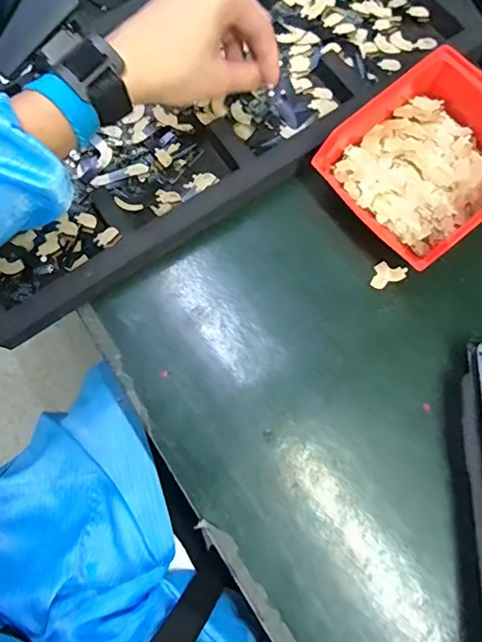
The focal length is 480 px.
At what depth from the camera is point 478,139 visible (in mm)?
410

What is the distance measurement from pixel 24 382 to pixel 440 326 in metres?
0.873

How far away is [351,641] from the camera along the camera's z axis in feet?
1.133

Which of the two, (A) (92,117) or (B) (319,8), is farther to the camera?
(B) (319,8)

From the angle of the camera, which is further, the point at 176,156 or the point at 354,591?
the point at 176,156

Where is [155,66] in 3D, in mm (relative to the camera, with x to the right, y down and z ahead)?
(-55, -163, 295)

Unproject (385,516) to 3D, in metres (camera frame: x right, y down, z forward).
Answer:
(0.100, 0.138, 0.367)

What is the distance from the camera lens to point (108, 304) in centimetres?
38.4

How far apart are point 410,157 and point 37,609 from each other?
471 millimetres

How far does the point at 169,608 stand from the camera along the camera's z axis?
0.451 m

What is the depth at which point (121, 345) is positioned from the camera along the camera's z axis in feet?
1.255

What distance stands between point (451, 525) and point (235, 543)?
15.2 centimetres

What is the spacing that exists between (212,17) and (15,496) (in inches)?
18.04

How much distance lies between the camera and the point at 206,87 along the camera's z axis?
0.321 meters

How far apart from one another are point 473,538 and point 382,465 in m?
0.069

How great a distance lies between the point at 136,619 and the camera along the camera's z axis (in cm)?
41.9

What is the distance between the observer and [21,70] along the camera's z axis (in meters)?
0.292

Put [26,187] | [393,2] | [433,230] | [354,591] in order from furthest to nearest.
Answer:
[393,2] > [433,230] > [354,591] > [26,187]

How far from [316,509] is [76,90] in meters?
0.326

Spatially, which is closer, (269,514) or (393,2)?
(269,514)

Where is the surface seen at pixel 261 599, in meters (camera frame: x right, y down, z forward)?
(0.012, 0.190, 0.349)

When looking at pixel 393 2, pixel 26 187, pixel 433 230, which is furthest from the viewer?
pixel 393 2

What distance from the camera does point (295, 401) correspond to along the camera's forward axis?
380mm
